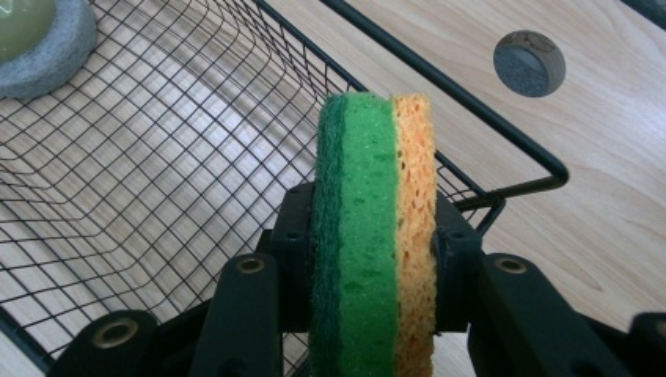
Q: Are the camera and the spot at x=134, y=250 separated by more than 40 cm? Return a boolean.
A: False
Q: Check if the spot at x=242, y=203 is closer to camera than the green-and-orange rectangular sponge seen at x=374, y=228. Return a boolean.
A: False
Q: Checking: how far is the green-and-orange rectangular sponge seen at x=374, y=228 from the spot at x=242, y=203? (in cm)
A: Roughly 14.0 cm
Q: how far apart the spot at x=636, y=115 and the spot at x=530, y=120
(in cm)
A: Roughly 7.3 cm
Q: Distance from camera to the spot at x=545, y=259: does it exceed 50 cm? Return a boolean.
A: False
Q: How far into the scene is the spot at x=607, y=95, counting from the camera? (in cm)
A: Roughly 22.4 cm
